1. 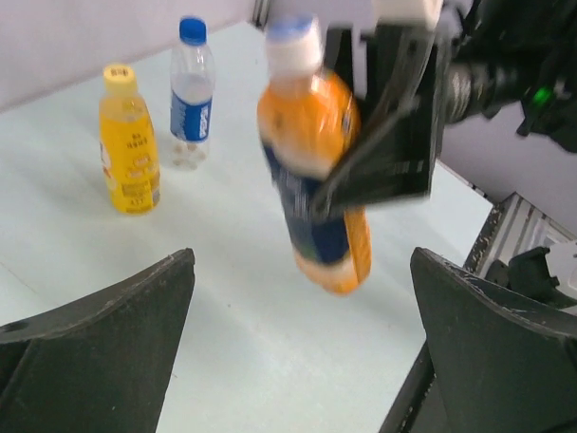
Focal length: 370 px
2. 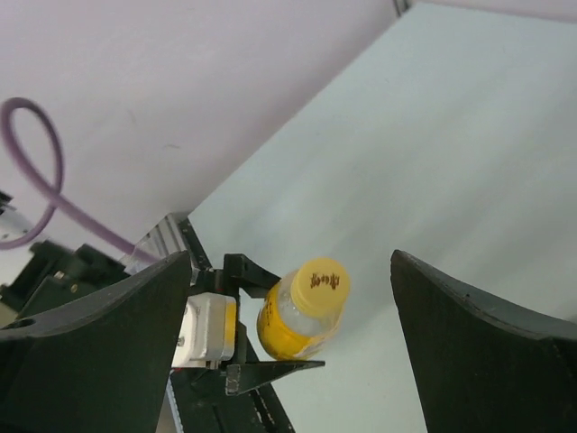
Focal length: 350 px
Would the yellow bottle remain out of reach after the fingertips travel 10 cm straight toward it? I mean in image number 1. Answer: yes
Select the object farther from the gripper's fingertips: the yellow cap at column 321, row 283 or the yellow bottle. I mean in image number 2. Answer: the yellow bottle
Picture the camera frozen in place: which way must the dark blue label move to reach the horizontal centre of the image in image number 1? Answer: right
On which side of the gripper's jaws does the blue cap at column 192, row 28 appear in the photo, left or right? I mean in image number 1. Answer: left
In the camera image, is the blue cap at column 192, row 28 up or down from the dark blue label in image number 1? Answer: up
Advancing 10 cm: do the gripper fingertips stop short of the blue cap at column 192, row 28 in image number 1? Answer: yes
